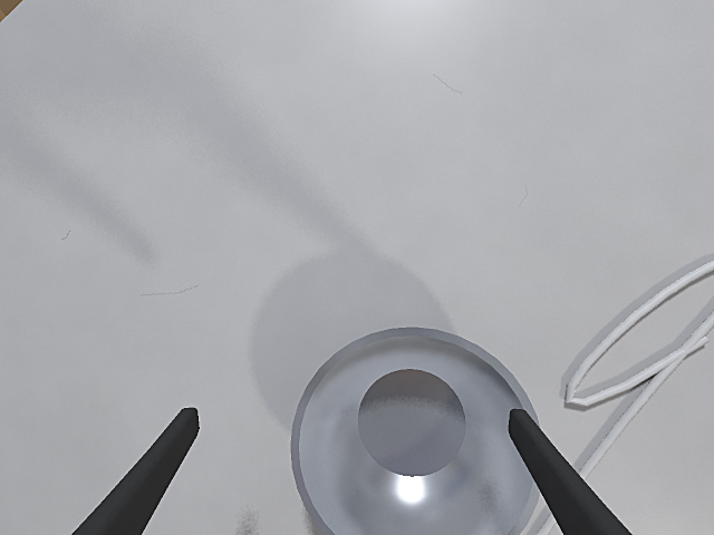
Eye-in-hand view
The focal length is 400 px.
<question>distance gripper fingertips→the bowl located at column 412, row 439? Give it in cm. Leave out the unit.</question>
<answer>5.7</answer>
<question>Starting from the current fingertip position, how should the arm move in the gripper frame to reach point column 403, row 470? Give it in cm.</question>
<answer>right: 2.0; down: 4.8; forward: 3.5</answer>
<question>Tell me the along-axis distance from the gripper's tips to point column 685, row 145. Give it in cm. Leave out the unit.</question>
<answer>6.0</answer>
<question>Side offset from my fingertips to point column 41, row 385? Give it in cm.</question>
<answer>left: 14.4</answer>
<question>Figure out whether point column 685, row 145 lies left or right of the hand.</question>
<answer>right</answer>
